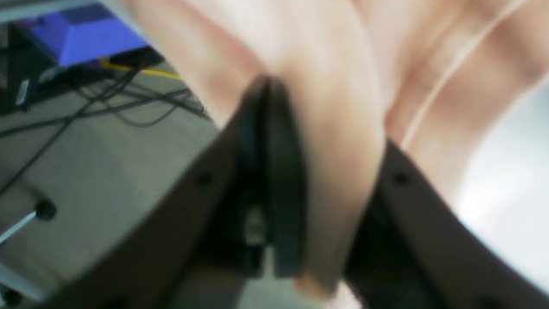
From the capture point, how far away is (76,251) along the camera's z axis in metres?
1.577

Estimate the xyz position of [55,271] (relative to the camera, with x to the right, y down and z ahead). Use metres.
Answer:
(-0.739, 0.393, 1.682)

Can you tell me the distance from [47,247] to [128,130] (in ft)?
2.154

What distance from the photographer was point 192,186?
85 mm

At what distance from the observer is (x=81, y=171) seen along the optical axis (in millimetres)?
1402

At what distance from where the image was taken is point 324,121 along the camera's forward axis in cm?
9.7

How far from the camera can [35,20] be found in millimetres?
337

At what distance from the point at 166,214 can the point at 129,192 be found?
1.336 meters

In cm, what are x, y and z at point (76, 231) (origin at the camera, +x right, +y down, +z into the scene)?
(-61.0, 23.6, 153.2)

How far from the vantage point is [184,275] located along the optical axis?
66 millimetres

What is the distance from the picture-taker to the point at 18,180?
1.552 m

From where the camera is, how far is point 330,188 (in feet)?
0.299

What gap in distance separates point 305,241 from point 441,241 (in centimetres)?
3.4

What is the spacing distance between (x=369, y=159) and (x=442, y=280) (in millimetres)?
33

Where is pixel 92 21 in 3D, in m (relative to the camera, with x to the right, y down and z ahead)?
(-0.129, -0.096, 0.346)

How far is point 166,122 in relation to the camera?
119.4cm
